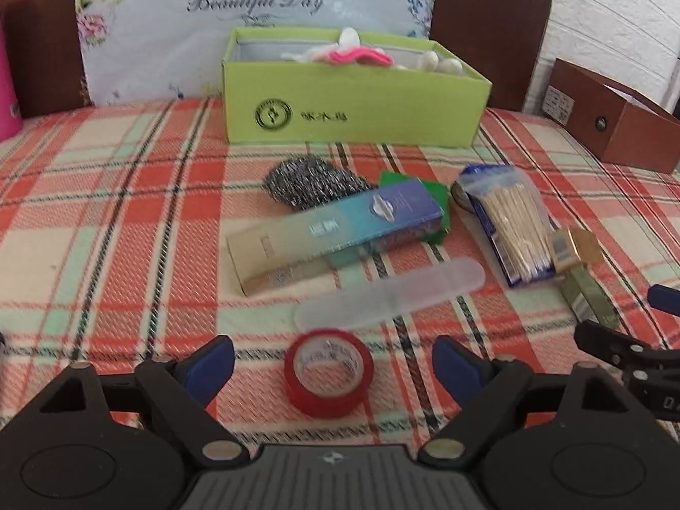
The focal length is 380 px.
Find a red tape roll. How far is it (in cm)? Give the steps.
Location: (321, 345)
Opposite edges: (284, 373), (373, 373)
Size in pixels = 373 - 284 = 89 px
True size ≈ 4.6 cm
Depth = focal length · true size / size in pixels = 380 · 4.6 / 89 = 19.6 cm
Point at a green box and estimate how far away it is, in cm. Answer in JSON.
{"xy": [276, 100], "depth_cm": 34.1}
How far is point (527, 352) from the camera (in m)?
0.226
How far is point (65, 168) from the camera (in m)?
0.317
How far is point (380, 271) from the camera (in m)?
0.266
